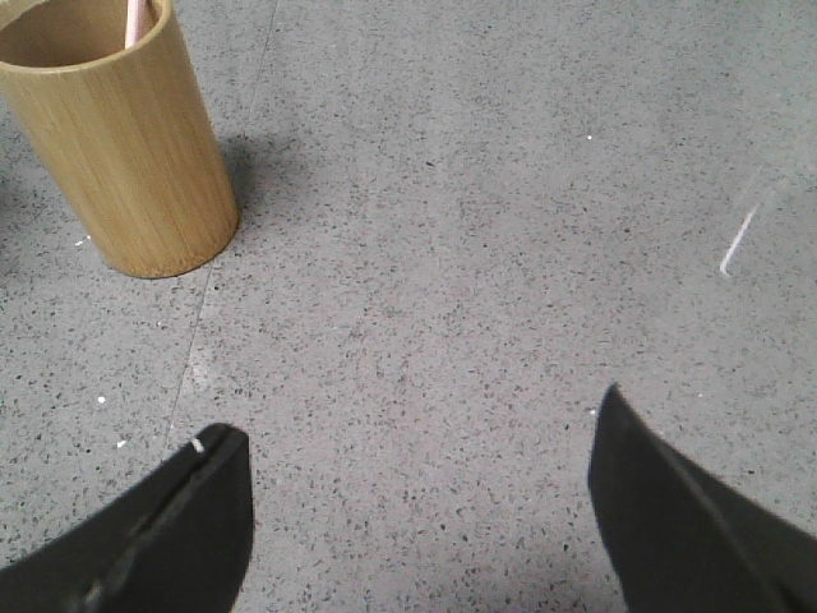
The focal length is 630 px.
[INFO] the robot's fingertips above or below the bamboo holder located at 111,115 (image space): Below
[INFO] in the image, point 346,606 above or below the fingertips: Below
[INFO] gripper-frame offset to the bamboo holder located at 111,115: Left by 12.7 centimetres / up by 4.7 centimetres / forward by 17.6 centimetres
